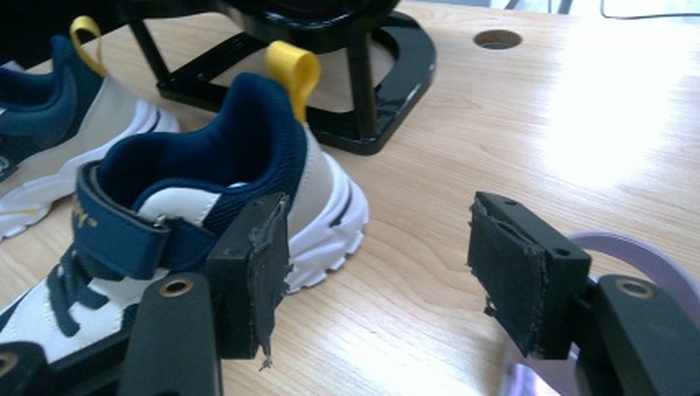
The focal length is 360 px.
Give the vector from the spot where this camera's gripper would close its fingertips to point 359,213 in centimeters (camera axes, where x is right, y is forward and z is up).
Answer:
(-0.3, 10.0, -0.3)

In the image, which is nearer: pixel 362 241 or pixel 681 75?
pixel 362 241

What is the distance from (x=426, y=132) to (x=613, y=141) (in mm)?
134

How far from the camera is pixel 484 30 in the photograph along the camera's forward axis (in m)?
0.40

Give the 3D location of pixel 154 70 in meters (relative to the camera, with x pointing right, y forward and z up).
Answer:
(-0.202, 0.369, 0.132)

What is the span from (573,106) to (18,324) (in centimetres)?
37.6

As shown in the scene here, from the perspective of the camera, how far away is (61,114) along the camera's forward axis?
0.787 ft

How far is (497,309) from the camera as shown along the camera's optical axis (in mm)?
89

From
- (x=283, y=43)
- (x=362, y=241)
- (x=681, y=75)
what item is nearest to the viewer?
(x=283, y=43)

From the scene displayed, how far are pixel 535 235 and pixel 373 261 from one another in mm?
143

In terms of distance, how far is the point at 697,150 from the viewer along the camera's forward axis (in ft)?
0.80

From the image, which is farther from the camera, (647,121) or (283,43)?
(647,121)

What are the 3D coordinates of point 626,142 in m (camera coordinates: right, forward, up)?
(0.200, 0.256, 0.039)

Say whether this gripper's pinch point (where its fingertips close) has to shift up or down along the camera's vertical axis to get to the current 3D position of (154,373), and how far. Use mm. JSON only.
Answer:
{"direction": "down", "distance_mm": 17}

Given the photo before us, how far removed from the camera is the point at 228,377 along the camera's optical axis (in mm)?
177

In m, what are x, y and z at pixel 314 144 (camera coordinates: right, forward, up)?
(-0.018, 0.185, 0.027)

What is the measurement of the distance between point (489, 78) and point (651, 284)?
1.010ft

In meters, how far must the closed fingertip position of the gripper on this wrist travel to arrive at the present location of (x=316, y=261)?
0.09

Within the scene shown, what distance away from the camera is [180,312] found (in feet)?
0.20

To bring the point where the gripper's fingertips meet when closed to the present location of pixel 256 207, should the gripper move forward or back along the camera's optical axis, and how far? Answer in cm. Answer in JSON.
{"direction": "back", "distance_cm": 1.9}

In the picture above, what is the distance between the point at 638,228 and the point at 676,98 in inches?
5.99

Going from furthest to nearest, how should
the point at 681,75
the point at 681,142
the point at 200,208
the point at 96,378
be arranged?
1. the point at 681,75
2. the point at 681,142
3. the point at 200,208
4. the point at 96,378

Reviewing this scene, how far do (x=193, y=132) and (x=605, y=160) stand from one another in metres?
0.27

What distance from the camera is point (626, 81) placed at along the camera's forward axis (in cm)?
30.6

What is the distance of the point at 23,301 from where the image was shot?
162 millimetres

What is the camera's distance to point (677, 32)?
0.35 meters

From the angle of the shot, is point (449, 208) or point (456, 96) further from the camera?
point (456, 96)
